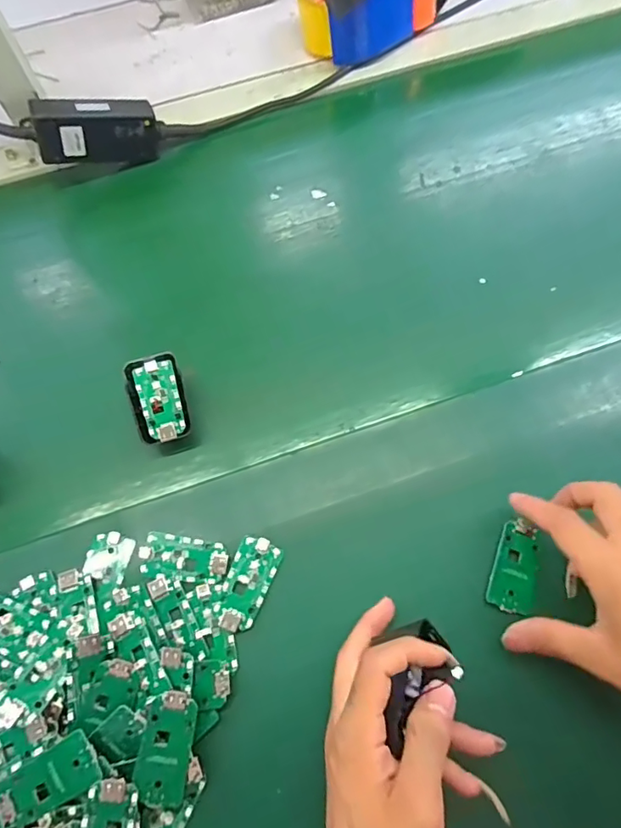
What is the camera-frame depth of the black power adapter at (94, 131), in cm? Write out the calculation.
Edges: (35, 131), (158, 131)
Real span across the view ≈ 12.5 cm
Span in the image = 158 - 35 = 123 px
Focal length ≈ 510 px
Depth = focal length × real span / span in the image = 510 × 12.5 / 123 = 51.8 cm
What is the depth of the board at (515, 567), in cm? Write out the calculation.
Edges: (525, 520), (505, 613)
Real span across the view ≈ 6.7 cm
Span in the image = √((525 - 505)² + (613 - 520)²) = 95 px
Depth = focal length × real span / span in the image = 510 × 6.7 / 95 = 36.0 cm
